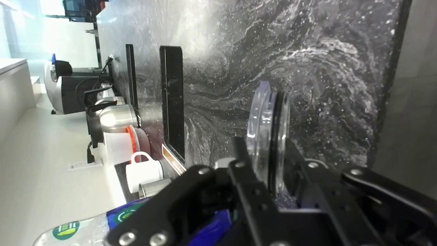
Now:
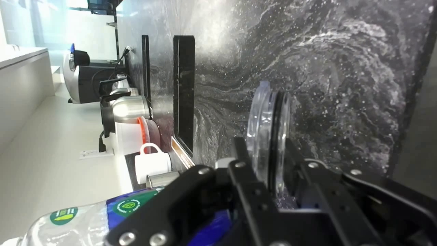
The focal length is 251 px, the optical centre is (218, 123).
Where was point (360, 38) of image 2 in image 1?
[336, 54]
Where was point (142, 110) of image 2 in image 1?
[130, 119]
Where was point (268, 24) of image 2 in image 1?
[253, 39]
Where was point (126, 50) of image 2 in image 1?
[109, 59]
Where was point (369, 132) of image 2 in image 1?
[349, 136]
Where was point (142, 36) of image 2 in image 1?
[126, 45]
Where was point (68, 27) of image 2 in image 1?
[45, 35]
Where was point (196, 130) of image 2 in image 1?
[187, 137]
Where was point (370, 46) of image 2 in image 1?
[345, 62]
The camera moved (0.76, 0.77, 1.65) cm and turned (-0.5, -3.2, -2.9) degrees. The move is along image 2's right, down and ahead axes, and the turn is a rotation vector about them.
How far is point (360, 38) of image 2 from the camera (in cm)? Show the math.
In image 1: (336, 54)
Lens distortion: small
With the camera's turn undone = (336, 54) rotated by (0.5, 3.2, 2.9) degrees = (357, 56)
Shift in y = 56 - 38 = 18 px
Pixels from centre = 56 - 123 = -67 px
Depth = (focal length * move down - pixels from centre * move ahead) / shift = (251 * 0.77 - (-67) * 1.65) / 18 = (193.27 - (-110.55)) / 18 = 303.82 / 18 = 16.9 cm
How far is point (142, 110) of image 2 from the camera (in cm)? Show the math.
In image 1: (130, 119)
Lens distortion: small
With the camera's turn undone = (130, 119) rotated by (0.5, 3.2, 2.9) degrees = (146, 113)
Shift in x = 146 - 142 = 4 px, too small to triangulate
Depth by eye ~ 91.5 cm
